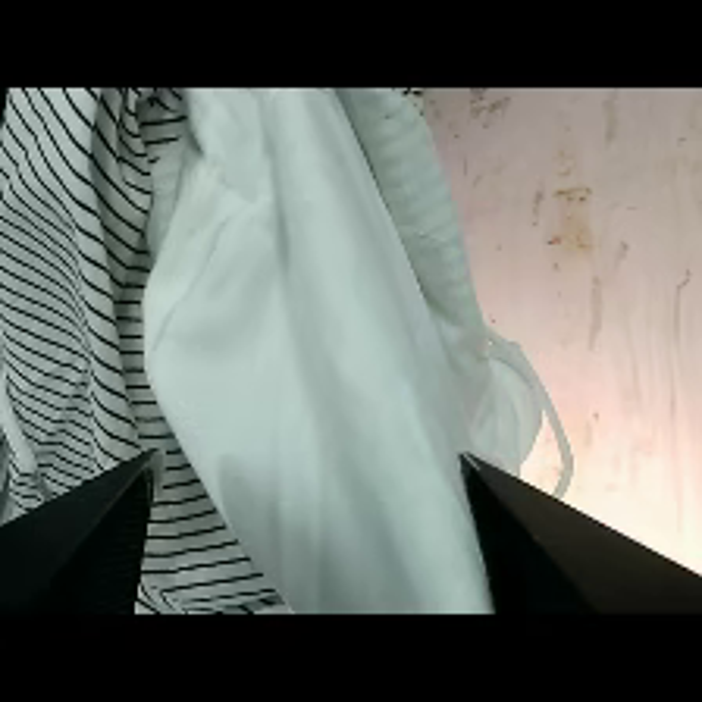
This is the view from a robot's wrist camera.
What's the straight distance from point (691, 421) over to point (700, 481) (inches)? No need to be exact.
1 in.
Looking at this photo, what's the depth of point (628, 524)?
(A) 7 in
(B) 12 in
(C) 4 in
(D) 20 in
B
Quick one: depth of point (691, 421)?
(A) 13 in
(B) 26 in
A
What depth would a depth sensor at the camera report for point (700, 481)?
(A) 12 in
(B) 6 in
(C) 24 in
A
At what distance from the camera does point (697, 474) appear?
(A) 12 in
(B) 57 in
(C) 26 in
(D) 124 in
A
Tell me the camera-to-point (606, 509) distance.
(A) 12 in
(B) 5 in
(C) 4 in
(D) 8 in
A
